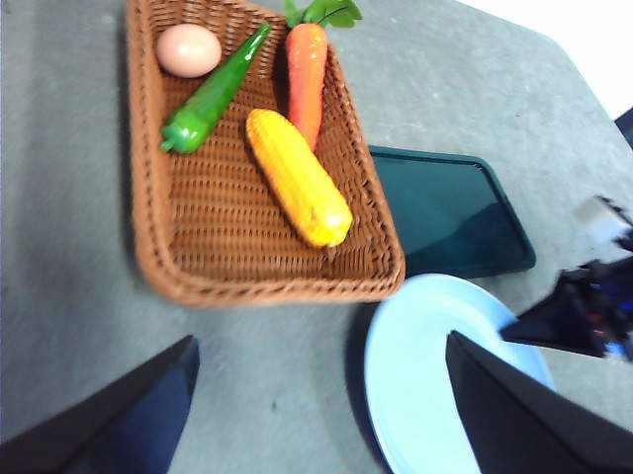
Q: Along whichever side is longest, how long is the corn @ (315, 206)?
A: Approximately 14.0 centimetres.
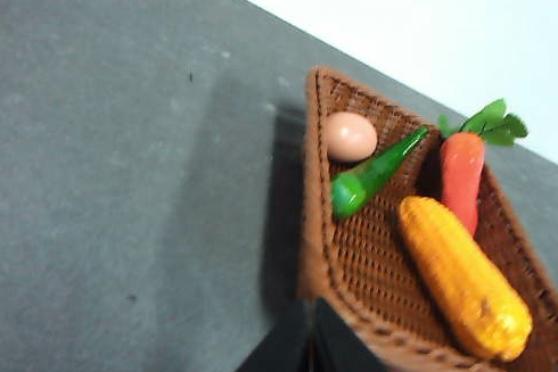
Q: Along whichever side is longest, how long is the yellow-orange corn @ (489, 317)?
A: Approximately 13.6 centimetres.
